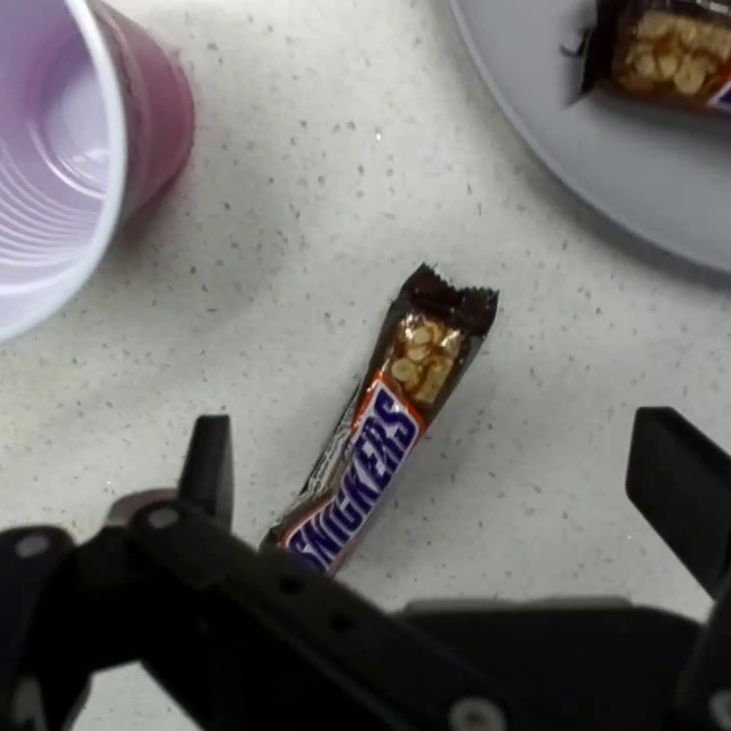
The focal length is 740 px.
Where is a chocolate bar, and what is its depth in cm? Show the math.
Location: (441, 316)
Endpoints: (348, 402), (418, 440)
Span in the image = sqrt((418 - 348)^2 + (440 - 402)^2) = 80 px
Physical span: about 2.7 cm
Depth = focal length * physical span / span in the image = 740 * 2.7 / 80 = 25.0 cm
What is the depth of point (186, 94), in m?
0.24
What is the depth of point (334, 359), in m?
0.27
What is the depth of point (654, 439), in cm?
14.9
